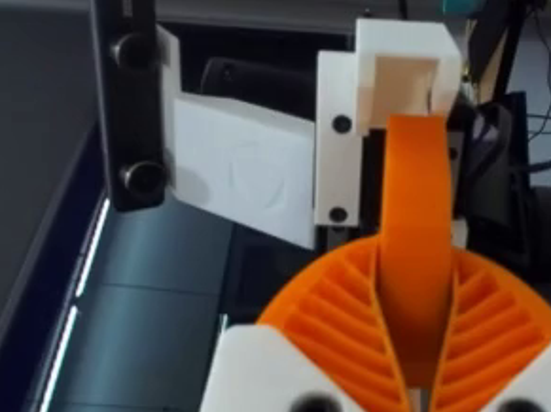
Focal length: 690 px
farther from camera (point (29, 392) vs point (497, 186)): point (29, 392)
foreground pick, point (57, 305) vs point (307, 104): point (307, 104)
point (381, 373) depth value (metres): 0.12
point (141, 356) distance from viewpoint (metres): 3.37
3D dist point (141, 356) to point (381, 373) (metres): 3.38
measured depth of point (192, 225) (metres): 3.54
